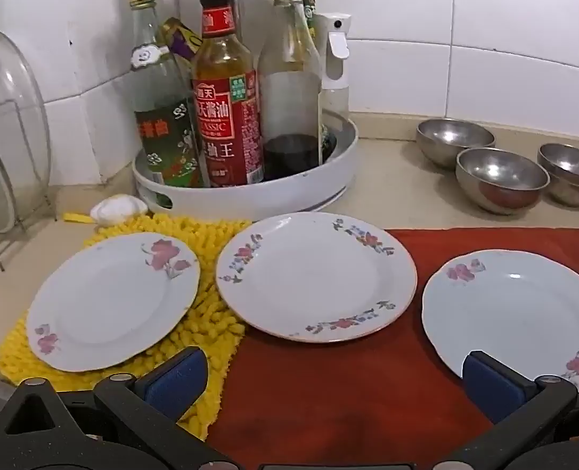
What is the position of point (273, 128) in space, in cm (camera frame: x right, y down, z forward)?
(-1.8, -10.9, 40.5)

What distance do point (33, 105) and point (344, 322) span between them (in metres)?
0.47

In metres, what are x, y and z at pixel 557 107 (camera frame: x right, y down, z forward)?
(0.432, -0.221, 0.531)

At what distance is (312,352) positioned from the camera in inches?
11.58

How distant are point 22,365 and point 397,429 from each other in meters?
0.31

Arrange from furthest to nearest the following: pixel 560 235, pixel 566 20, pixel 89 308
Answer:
pixel 566 20, pixel 560 235, pixel 89 308

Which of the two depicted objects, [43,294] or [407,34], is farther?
[407,34]

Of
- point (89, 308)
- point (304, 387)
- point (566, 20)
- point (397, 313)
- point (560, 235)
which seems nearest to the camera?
point (304, 387)

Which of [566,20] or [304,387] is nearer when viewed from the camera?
[304,387]

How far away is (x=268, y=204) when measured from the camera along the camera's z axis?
42.1cm

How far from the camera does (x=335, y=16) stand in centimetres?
43.6

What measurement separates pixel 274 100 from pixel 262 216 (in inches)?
4.80

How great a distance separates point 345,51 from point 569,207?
354 mm

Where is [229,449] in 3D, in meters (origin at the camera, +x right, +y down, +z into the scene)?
(-0.042, 0.137, 0.231)

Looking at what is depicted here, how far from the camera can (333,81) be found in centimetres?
48.8

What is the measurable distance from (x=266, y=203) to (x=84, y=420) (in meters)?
0.35

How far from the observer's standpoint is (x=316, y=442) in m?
0.23

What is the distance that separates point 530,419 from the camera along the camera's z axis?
6.4cm

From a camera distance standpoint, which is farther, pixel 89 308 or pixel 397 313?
pixel 89 308

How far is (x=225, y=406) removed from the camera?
26.0 cm

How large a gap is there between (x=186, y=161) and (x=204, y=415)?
28.6 centimetres

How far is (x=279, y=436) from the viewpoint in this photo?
0.781 feet

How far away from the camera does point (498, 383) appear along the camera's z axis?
9.7 cm
